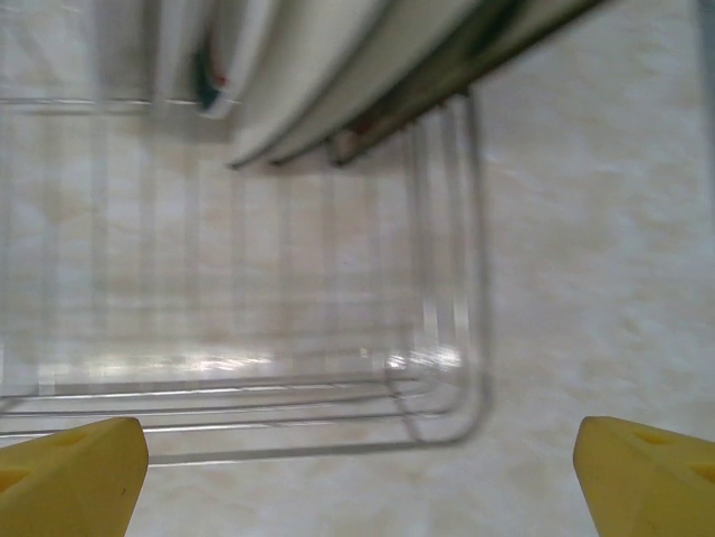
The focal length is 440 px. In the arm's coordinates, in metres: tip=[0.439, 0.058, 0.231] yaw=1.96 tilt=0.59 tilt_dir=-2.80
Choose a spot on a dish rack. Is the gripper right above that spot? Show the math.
Dish rack: pixel (294, 310)
Going straight down, the gripper lands at: (347, 365)
Offset right in the image ≈ -0.037 m
Offset up in the image ≈ 0.039 m
Image right, in the arm's axes = (cos(yaw), sin(yaw)) = (cos(1.96), sin(1.96)) = (-0.379, 0.925)
Image up, in the arm's axes = (-sin(yaw), cos(yaw)) = (-0.925, -0.379)
Move = offset right * image right + offset up * image up = -0.037 * (-0.379, 0.925) + 0.039 * (-0.925, -0.379) = (-0.022, -0.049) m
Target = tip + move = (0.439, 0.058) + (-0.022, -0.049) = (0.417, 0.009) m
Length of the move = sqrt((-0.022)^2 + (-0.049)^2) = 0.054 m
Lined up (within 0.02 m)? 0.054 >= 0.02, so no
